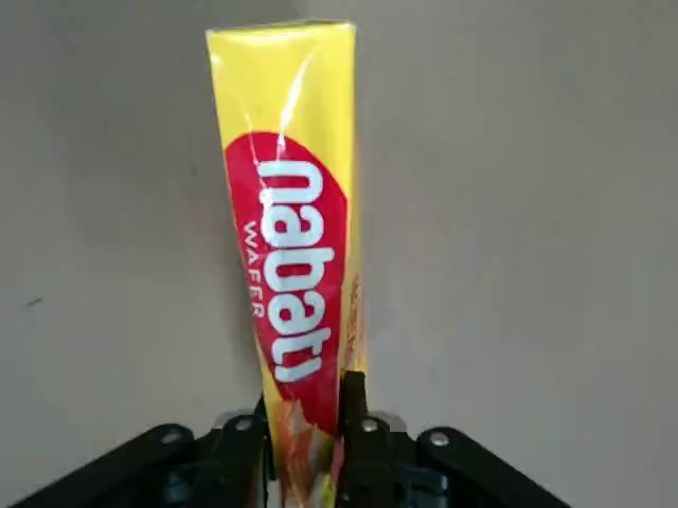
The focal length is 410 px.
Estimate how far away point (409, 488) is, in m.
0.10
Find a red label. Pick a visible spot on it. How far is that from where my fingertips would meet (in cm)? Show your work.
Where the fingertips would meet: at (319, 393), depth ≈ 15.6 cm
Red label: at (288, 200), depth ≈ 8.4 cm
Ahead = object depth - fingertip depth = 8.4 - 15.6 = -7.2 cm
Right of the fingertips ≈ -0.2 cm
Down from the fingertips ≈ -6.3 cm
Straight-line distance = sqrt(ahead^2 + right^2 + down^2) = sqrt((-7.2)^2 + (-0.2)^2 + (-6.3)^2) = 9.6 cm
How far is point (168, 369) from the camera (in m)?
0.23
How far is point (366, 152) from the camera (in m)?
0.21
